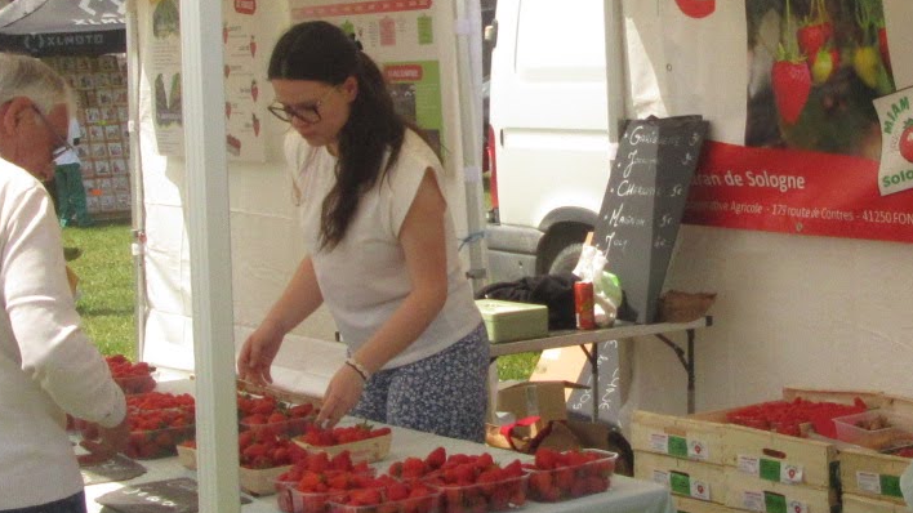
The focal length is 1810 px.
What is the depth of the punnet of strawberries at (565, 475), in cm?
364.5
